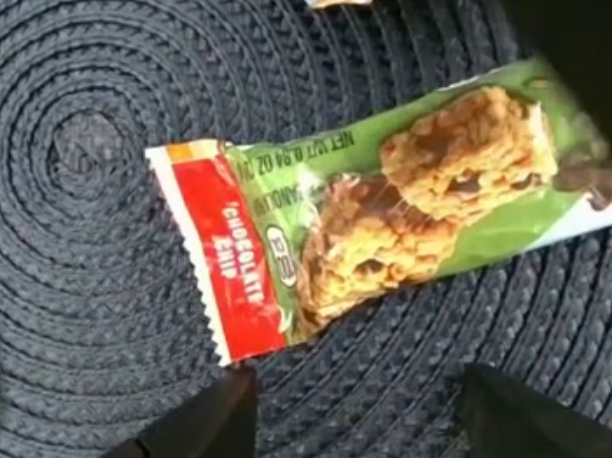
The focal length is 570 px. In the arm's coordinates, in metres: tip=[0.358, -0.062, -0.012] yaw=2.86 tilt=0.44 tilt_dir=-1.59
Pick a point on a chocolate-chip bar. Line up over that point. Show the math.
Chocolate-chip bar: pixel (397, 222)
Where the gripper would land: (365, 396)
Gap right in the image ≈ 0.006 m
Gap up in the image ≈ 0.031 m
Image right, in the arm's axes = (cos(yaw), sin(yaw)) = (cos(2.86), sin(2.86)) = (-0.961, 0.278)
Image up, in the arm's axes = (-sin(yaw), cos(yaw)) = (-0.278, -0.961)
Move = gap right · image right + gap up · image up = 0.006 · (-0.961, 0.278) + 0.031 · (-0.278, -0.961) = (-0.014, -0.028) m
Target = tip + move = (0.358, -0.062) + (-0.014, -0.028) = (0.344, -0.090) m
Length of the move = √((-0.014)² + (-0.028)²) = 0.031 m
Already lined up (within 0.02 m)? 0.031 ≥ 0.02, so no
